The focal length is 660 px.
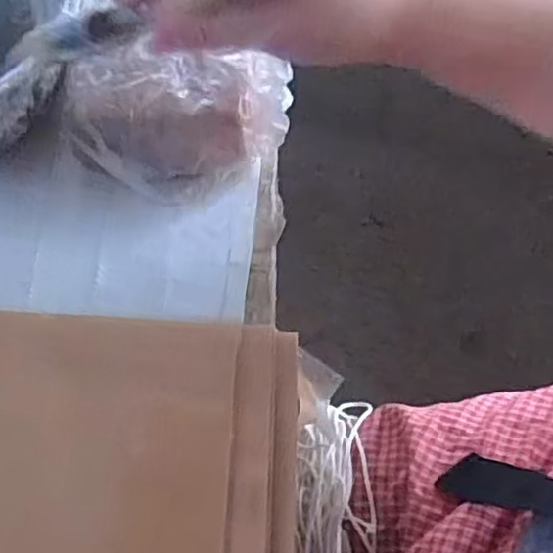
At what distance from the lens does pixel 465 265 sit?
128.2cm

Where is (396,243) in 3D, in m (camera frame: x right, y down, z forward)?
(0.225, -0.057, 1.313)

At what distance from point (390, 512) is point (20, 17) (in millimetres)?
447

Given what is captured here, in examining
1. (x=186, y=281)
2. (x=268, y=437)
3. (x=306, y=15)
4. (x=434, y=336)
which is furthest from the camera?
(x=434, y=336)

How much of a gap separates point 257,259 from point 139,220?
8.1 cm

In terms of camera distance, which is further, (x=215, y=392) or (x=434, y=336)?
(x=434, y=336)

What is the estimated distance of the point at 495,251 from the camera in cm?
127.9

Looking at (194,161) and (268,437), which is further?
(194,161)

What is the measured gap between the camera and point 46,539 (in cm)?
30.4

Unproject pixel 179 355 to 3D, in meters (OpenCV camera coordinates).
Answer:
(-0.054, 0.044, 0.359)

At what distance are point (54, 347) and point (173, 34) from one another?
17.1 cm

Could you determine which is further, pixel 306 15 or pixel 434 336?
pixel 434 336

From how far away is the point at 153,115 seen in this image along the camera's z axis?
1.328ft

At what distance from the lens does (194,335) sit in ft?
1.211

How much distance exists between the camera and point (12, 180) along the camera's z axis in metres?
0.427

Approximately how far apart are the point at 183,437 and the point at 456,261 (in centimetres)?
103.5

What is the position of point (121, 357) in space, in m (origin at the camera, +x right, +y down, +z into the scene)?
(-0.085, 0.045, 0.353)

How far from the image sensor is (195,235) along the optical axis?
42.4 centimetres

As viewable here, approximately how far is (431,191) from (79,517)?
3.613ft

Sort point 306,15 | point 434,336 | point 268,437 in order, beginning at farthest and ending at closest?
point 434,336
point 268,437
point 306,15

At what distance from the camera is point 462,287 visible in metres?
1.275

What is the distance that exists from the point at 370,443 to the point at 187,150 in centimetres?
22.9

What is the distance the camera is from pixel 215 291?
397 millimetres
